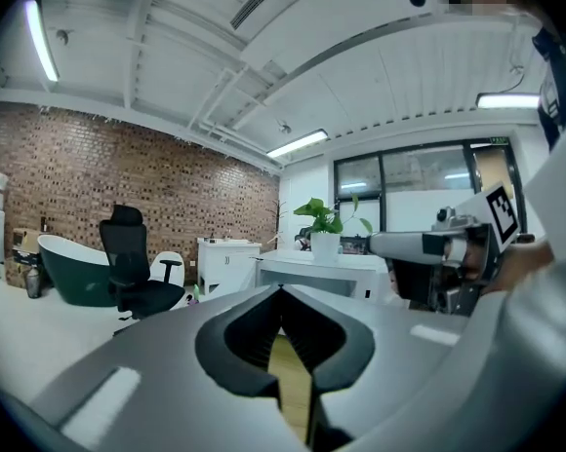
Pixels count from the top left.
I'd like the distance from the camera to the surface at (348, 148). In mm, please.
I'd say 2529 millimeters.

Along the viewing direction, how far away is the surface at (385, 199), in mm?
Looks like 2301 millimeters.

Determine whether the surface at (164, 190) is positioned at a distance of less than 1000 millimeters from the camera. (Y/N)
N

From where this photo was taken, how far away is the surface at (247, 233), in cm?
298 centimeters or so.

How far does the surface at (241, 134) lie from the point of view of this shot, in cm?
Around 228 centimeters.

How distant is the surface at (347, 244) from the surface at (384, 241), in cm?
About 280 centimeters.

